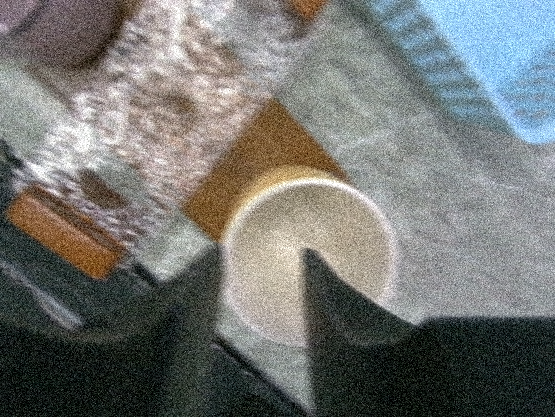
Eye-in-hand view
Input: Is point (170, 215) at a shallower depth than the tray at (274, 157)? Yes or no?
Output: Yes.
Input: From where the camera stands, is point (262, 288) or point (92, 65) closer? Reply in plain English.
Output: Between point (92, 65) and point (262, 288), the nearer to the camera turns out to be point (262, 288).
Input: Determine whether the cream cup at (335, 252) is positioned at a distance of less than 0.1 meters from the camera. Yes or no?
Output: No.
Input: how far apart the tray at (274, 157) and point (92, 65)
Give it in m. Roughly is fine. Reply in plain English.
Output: From the tray at (274, 157) to point (92, 65) it is 0.13 meters.
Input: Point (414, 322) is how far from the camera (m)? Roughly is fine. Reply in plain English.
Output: Looking through the camera, point (414, 322) is about 0.33 meters away.
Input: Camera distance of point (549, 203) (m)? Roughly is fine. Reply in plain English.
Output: From the viewpoint of this photo, point (549, 203) is 0.31 meters away.
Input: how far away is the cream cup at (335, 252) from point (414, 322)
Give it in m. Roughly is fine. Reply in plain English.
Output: The Euclidean distance from point (414, 322) to the cream cup at (335, 252) measures 0.15 meters.
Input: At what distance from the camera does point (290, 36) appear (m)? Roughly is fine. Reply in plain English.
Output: Looking through the camera, point (290, 36) is about 0.18 meters away.
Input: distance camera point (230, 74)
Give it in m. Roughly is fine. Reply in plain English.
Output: The z-distance from the camera to point (230, 74) is 0.19 meters.
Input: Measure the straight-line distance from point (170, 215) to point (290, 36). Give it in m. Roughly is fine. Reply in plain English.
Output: Between point (170, 215) and point (290, 36), the distance is 0.11 meters.
